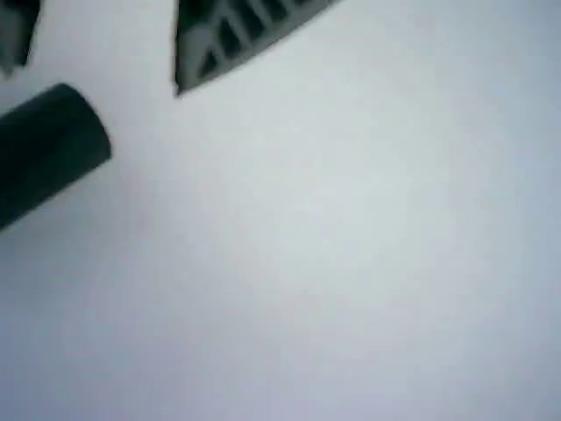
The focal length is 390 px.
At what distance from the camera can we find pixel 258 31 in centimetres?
7.2

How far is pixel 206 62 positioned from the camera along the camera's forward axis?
0.252 feet

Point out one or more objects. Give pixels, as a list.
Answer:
- dark sleeve [48,148]
